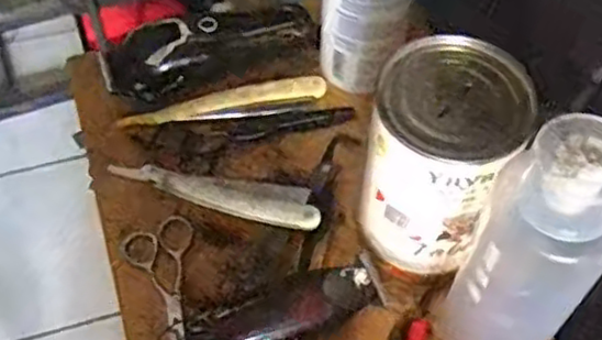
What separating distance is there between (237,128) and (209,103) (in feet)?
0.101

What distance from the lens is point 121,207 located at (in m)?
0.518

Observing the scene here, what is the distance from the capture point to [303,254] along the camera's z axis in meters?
0.490

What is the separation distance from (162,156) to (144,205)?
0.041 m

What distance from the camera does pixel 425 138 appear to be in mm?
392

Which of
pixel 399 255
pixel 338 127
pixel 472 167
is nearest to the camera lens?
pixel 472 167

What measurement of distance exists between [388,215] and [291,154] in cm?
11.9

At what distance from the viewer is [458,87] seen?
407 millimetres

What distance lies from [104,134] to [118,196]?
56mm

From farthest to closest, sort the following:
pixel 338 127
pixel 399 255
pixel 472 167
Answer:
pixel 338 127 > pixel 399 255 > pixel 472 167

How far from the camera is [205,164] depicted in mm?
531

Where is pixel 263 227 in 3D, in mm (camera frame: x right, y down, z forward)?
(-25, 38, 499)

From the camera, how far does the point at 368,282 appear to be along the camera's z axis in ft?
1.515

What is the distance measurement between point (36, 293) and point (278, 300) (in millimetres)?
1202

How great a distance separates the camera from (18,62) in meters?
1.780

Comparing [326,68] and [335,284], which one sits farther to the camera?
[326,68]

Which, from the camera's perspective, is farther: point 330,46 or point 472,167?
point 330,46

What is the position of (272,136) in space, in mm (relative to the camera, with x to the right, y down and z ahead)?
(-21, -24, 550)

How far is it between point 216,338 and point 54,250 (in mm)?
1197

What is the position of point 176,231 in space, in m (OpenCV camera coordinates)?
(-0.084, 0.042, 0.504)

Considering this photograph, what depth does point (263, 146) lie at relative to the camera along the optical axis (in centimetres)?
54.3

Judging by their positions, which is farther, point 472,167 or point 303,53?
point 303,53

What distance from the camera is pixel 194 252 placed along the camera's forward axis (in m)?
0.495
